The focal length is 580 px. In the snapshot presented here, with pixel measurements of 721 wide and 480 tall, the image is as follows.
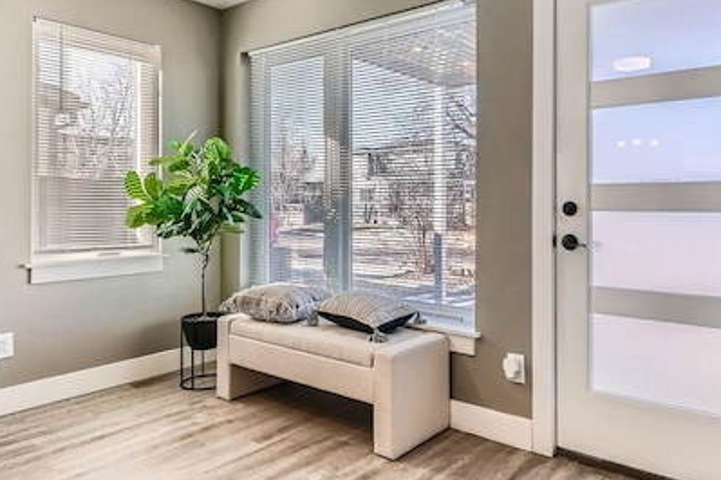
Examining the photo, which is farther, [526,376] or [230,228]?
[230,228]

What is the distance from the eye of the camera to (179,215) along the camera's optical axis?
11.3 ft

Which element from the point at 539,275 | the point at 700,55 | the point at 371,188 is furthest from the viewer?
the point at 371,188

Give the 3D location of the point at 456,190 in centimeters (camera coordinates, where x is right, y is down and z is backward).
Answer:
(50, -26, -297)

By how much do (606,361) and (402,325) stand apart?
101cm

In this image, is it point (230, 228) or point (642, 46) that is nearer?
point (642, 46)

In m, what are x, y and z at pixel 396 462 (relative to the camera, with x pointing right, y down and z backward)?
(0.16, 0.97, -2.58)

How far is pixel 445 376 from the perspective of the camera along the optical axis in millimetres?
2886

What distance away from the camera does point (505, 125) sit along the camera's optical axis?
268 cm

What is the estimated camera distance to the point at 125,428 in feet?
9.85

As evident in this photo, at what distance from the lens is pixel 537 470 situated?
2478 mm

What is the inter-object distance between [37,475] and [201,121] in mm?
2382

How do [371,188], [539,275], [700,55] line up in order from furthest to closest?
[371,188] > [539,275] > [700,55]

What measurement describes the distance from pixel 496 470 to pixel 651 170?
141 centimetres

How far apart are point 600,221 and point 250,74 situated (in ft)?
8.78

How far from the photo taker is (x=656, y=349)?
7.51 ft

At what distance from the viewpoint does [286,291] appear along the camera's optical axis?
328 centimetres

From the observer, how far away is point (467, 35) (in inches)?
114

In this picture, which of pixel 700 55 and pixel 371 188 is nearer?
pixel 700 55

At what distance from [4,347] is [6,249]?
517mm

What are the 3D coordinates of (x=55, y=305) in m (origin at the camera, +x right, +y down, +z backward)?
(-1.72, 0.37, -3.42)

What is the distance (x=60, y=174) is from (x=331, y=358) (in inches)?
76.4

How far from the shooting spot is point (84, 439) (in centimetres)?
288
